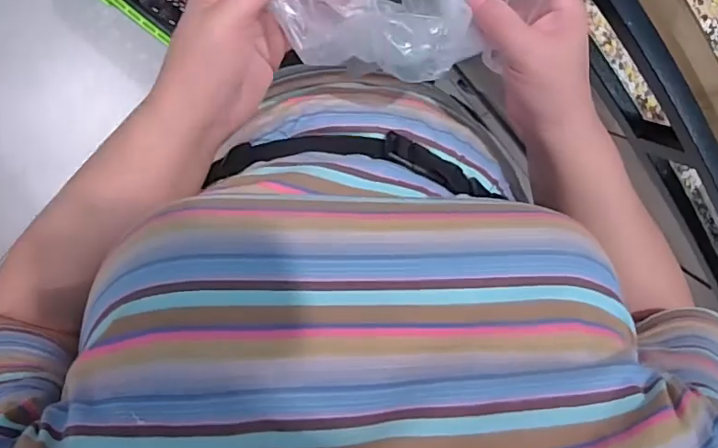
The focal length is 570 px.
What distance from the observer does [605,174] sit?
338 millimetres

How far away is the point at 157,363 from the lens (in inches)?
8.05

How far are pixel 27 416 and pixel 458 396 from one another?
0.17 meters

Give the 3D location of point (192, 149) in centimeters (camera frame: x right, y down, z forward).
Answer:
(-9.5, -4.2, 31.3)

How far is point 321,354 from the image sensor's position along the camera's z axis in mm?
211

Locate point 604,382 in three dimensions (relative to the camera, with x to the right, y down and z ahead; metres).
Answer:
(0.101, 0.067, 0.212)

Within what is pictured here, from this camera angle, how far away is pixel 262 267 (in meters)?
0.23

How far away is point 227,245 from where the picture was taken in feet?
0.77

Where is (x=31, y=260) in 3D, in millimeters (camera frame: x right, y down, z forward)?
(-200, 27, 308)

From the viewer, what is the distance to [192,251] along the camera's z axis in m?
0.23

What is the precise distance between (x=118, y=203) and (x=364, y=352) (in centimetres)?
17.5

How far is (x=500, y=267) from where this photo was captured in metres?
0.24

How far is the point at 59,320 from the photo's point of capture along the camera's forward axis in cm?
30.2

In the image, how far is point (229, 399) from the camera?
0.639ft
